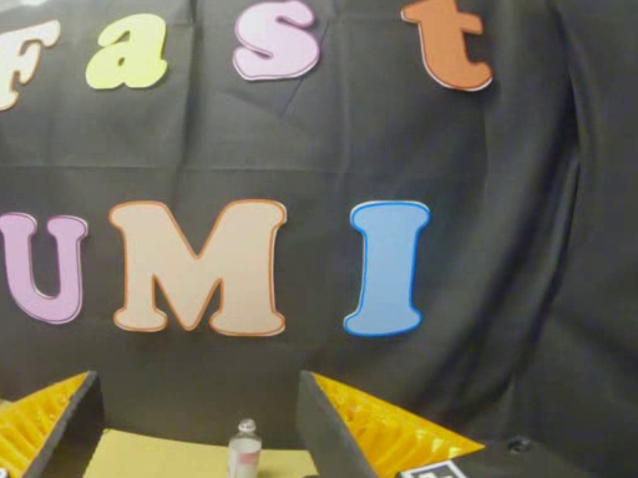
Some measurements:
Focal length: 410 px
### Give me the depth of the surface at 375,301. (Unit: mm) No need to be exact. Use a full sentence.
Along the camera's viewing axis, the surface at 375,301 is 825mm out.

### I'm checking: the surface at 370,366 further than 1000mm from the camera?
no

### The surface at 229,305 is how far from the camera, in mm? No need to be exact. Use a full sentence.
Looking through the camera, the surface at 229,305 is about 801mm away.

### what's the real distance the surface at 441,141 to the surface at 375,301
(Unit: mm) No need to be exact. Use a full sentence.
The distance of the surface at 441,141 from the surface at 375,301 is about 406mm.

